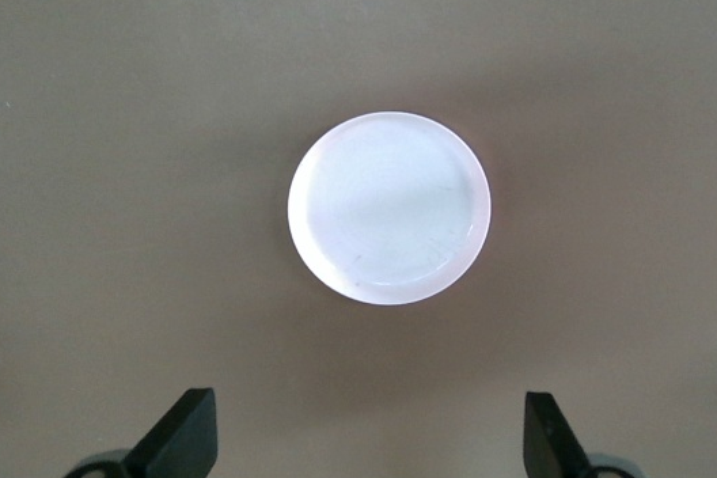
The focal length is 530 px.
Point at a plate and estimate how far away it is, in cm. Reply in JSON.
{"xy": [389, 196], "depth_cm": 48.9}
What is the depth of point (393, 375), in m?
0.55
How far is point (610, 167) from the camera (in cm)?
49.7
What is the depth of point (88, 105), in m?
0.45
